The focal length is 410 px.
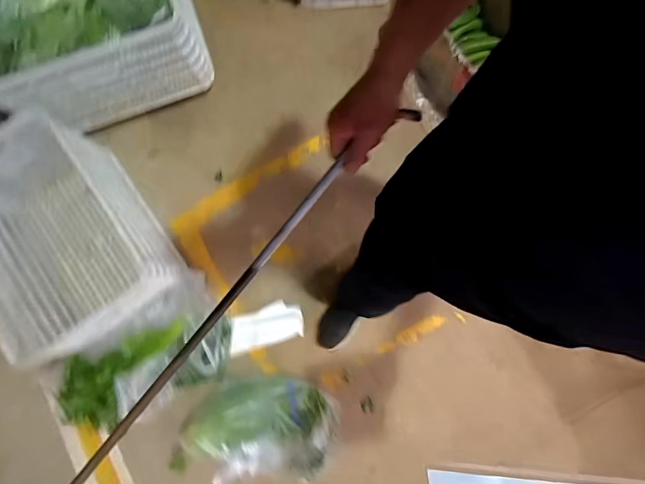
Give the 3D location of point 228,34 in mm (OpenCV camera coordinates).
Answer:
(-363, -811, 1530)

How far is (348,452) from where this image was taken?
1.288 meters

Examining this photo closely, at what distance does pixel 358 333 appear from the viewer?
1.332m

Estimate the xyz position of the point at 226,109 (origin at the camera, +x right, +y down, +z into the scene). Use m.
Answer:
(-0.340, -0.474, 1.424)

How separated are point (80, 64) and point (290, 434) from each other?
3.751 ft

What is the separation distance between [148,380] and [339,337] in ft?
1.958

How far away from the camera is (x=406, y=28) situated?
1.411ft

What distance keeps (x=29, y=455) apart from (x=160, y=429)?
43.2 centimetres

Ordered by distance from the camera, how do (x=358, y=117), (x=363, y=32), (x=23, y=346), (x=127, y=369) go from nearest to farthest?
1. (x=358, y=117)
2. (x=23, y=346)
3. (x=127, y=369)
4. (x=363, y=32)

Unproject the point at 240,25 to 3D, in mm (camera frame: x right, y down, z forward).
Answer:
(-317, -840, 1523)

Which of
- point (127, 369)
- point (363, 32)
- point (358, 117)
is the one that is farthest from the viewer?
point (363, 32)

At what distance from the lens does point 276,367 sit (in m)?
1.307

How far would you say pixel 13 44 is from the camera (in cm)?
96.4

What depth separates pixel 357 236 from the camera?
4.435ft

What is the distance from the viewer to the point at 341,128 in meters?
0.481

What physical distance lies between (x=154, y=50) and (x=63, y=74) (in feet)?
0.794

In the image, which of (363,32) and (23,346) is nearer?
(23,346)

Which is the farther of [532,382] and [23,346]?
[532,382]

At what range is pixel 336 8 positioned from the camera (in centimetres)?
138.1

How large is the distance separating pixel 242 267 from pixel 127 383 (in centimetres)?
48.0

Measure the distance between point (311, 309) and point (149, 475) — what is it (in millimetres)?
723

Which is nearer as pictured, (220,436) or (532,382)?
(220,436)

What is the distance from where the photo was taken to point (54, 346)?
3.708 feet
